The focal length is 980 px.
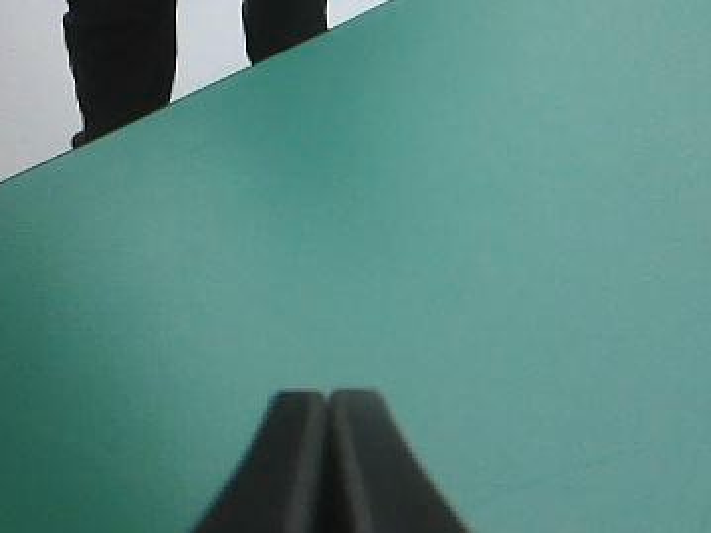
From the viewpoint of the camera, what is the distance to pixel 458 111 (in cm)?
70.2

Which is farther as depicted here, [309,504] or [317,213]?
[317,213]

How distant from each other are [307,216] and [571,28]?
0.254 metres

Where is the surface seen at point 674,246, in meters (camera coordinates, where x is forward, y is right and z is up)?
(0.617, 0.197, 0.013)

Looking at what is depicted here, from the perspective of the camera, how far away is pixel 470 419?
567mm

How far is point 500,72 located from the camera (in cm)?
71.8

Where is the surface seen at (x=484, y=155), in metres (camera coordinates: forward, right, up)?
(0.677, 0.089, 0.077)

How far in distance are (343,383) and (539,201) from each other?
0.593ft

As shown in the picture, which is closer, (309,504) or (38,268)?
(309,504)

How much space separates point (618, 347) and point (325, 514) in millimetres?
509

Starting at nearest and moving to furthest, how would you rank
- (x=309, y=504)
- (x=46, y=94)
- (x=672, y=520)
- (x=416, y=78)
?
(x=309, y=504)
(x=672, y=520)
(x=416, y=78)
(x=46, y=94)

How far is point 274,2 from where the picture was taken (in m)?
1.494

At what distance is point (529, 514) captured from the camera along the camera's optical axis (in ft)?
1.746

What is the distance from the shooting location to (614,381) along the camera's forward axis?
57.1cm

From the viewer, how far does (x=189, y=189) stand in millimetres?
690

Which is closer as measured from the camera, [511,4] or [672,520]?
[672,520]

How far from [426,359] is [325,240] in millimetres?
113

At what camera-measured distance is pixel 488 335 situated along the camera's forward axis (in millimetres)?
596

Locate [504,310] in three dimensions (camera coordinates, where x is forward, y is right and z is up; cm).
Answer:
(60.5, 9.1, -2.6)

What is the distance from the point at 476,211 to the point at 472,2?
0.677 feet

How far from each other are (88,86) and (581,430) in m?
1.065

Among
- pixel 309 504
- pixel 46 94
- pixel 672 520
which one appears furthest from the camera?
pixel 46 94

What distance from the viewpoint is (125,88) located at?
140.2 centimetres
